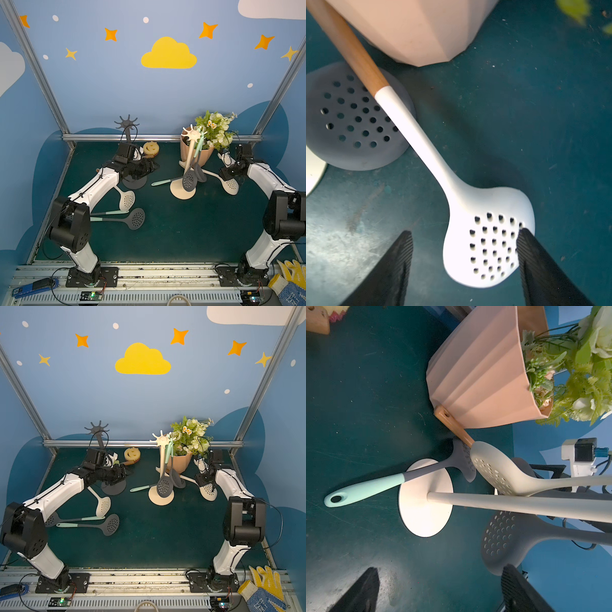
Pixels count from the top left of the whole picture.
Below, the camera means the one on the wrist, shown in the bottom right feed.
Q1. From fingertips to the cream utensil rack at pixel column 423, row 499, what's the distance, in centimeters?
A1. 22.6

